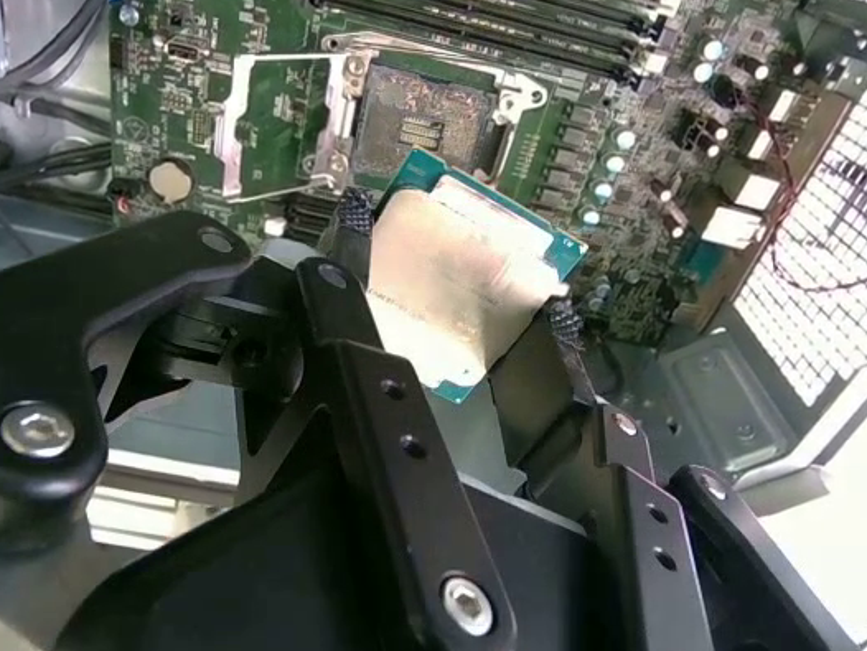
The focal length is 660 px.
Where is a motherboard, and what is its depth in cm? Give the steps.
Position in the image: (576, 71)
Endpoints: (114, 142), (778, 142)
Size in pixels = 778 − 114 = 664 px
Physical size ≈ 30.5 cm
Depth = focal length × physical size ÷ size in pixels = 660 × 30.5 ÷ 664 = 30.3 cm
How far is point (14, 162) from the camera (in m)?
0.335
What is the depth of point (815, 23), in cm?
27.1
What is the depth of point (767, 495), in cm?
24.3
